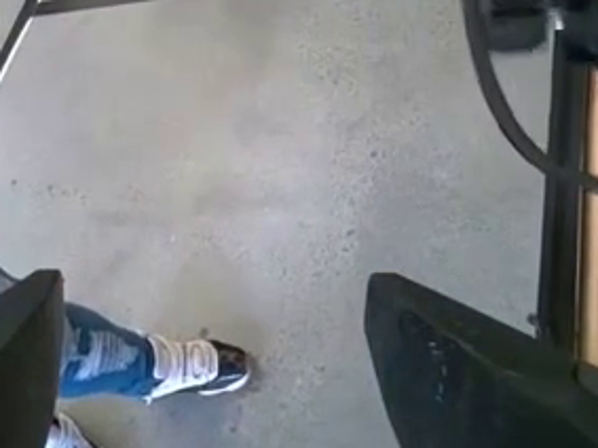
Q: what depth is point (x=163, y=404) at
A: Roughly 141.5 cm from the viewpoint.
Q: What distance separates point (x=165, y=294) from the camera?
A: I'd estimate 154.5 cm.
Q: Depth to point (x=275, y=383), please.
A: It's 137.8 cm away.
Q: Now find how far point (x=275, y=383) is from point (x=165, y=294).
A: My estimate is 33.7 cm.
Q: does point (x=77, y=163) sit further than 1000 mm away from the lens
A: yes
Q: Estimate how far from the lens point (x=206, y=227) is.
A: 160.5 cm.
